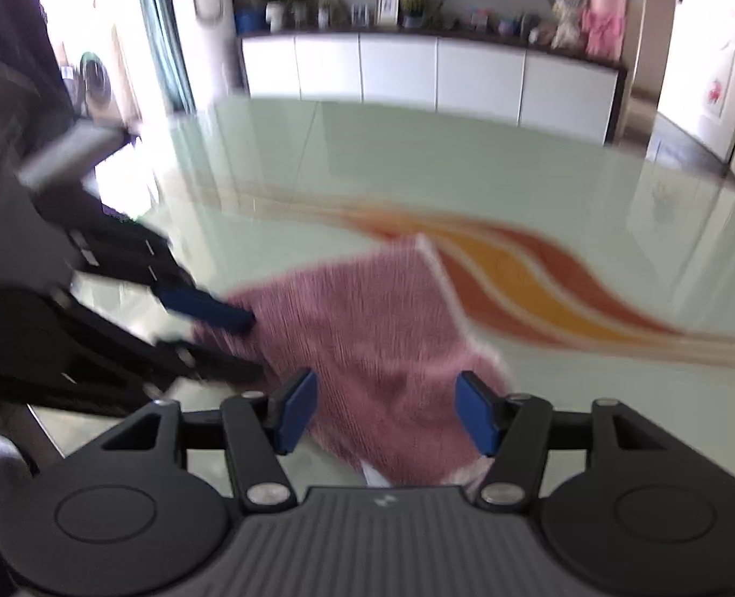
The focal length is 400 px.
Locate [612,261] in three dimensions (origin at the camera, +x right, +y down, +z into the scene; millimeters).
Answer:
(228, -33, 323)

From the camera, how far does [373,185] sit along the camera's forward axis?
434 mm

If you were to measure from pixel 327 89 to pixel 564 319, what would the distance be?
1870 millimetres

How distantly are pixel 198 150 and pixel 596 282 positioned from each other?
1.896 feet

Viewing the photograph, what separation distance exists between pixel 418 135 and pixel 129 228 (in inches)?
17.22

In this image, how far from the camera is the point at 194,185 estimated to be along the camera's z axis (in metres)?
0.477

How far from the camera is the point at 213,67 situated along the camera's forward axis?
6.410 feet

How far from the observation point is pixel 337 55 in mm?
1627

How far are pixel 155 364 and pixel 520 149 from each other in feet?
1.649

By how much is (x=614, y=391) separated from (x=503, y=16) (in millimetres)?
1836

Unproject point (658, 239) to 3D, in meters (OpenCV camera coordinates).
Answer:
(0.311, -0.062, 0.344)

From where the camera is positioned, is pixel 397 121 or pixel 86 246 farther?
pixel 397 121

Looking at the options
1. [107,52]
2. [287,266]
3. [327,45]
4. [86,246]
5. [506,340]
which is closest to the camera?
[86,246]

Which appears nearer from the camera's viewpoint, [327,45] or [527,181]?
[527,181]

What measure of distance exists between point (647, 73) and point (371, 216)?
2.742 metres

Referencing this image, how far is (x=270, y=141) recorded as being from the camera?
553 mm

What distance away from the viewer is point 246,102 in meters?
0.713

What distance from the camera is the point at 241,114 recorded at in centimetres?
66.6

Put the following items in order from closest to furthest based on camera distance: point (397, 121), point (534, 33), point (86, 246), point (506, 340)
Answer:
point (86, 246)
point (506, 340)
point (397, 121)
point (534, 33)

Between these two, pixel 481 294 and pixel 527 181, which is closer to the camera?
pixel 481 294

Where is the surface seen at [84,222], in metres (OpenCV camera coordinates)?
(-0.148, -0.038, 0.167)

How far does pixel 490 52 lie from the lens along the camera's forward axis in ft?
4.282

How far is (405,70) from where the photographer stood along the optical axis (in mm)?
1529
